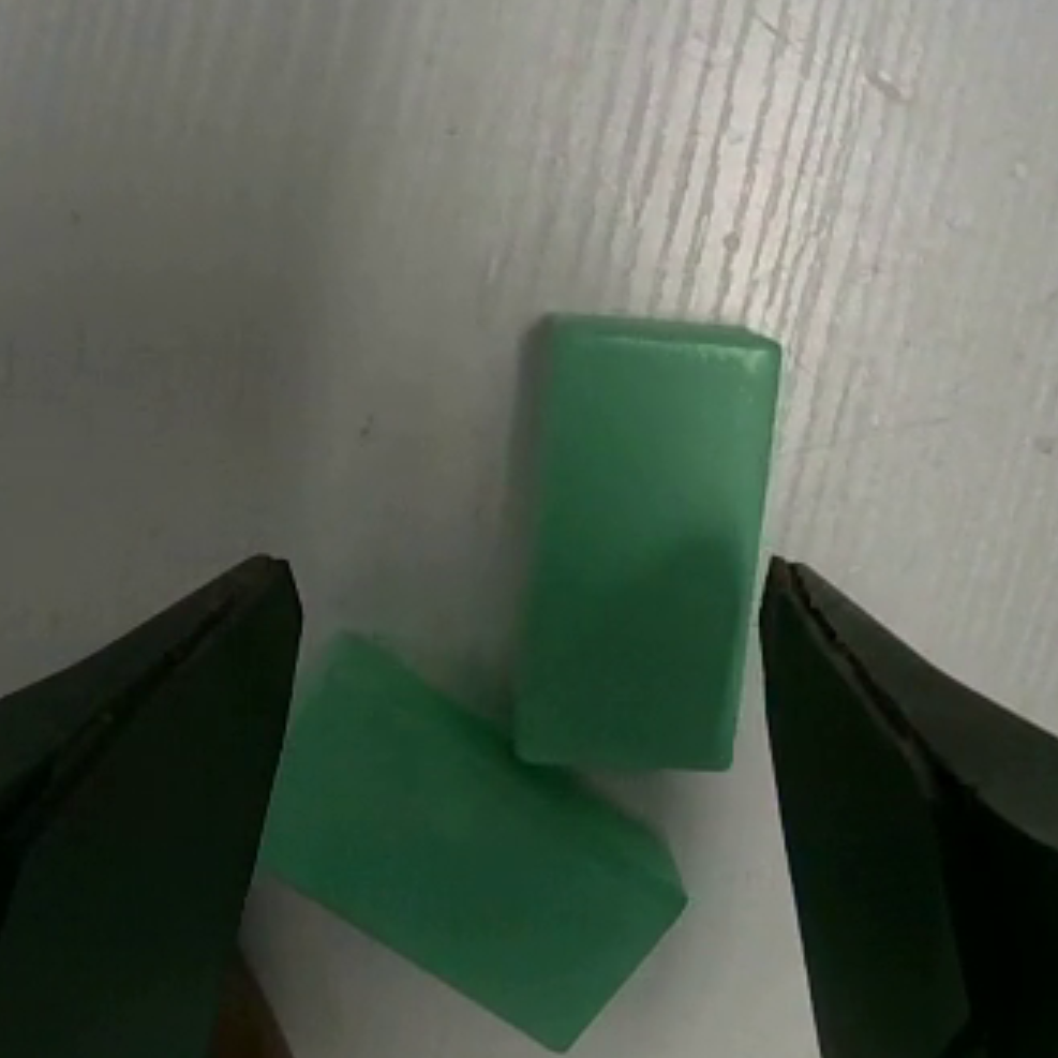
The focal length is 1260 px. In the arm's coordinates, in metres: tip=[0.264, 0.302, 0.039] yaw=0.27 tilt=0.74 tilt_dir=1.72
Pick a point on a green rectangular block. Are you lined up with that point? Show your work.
Green rectangular block: at (654, 448)
Where the gripper would land if lowered straight down: (519, 567)
Offset right in the image ≈ 0.017 m
Offset up in the image ≈ 0.015 m
Image right, in the arm's axes = (cos(yaw), sin(yaw)) = (cos(0.27), sin(0.27)) = (0.964, 0.267)
Image up, in the arm's axes = (-sin(yaw), cos(yaw)) = (-0.267, 0.964)
Move = offset right × image right + offset up × image up = 0.017 × (0.964, 0.267) + 0.015 × (-0.267, 0.964) = (0.012, 0.019) m
Target = tip + move = (0.264, 0.302) + (0.012, 0.019) = (0.276, 0.321) m
Length of the move = √(0.012² + 0.019²) = 0.022 m
Lined up (within 0.02 m)? 0.022 ≥ 0.02, so no
